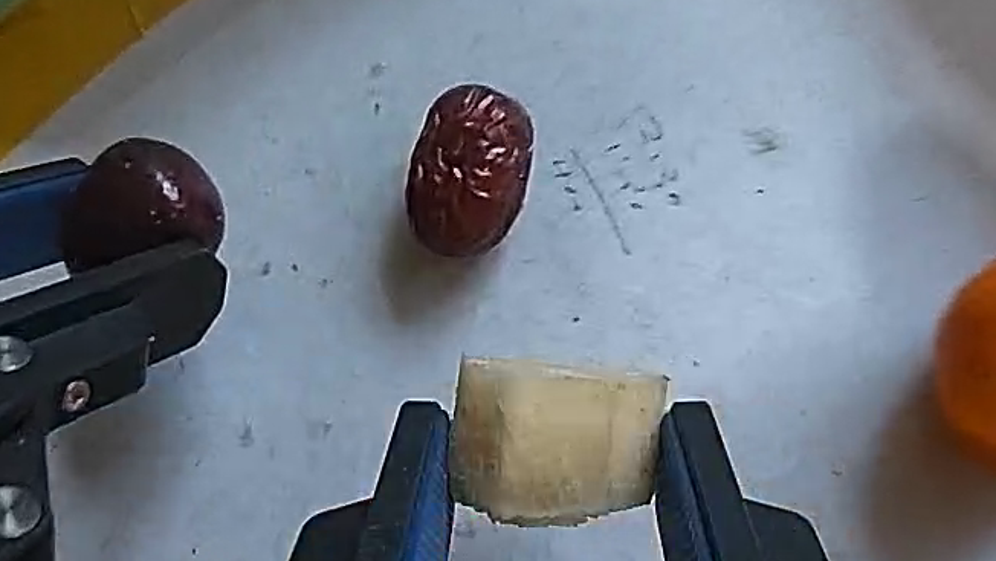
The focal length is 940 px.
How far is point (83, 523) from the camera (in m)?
0.164
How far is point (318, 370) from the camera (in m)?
0.167
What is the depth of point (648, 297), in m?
0.161
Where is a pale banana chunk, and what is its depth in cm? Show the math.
Position in the image: (549, 444)
Opposite edges: (453, 434), (656, 456)
Size in pixels = sqrt((656 - 453)^2 + (456 - 434)^2) = 204 px
Real size ≈ 2.5 cm
Distance = focal length * real size / size in pixels = 940 * 2.5 / 204 = 11.5 cm
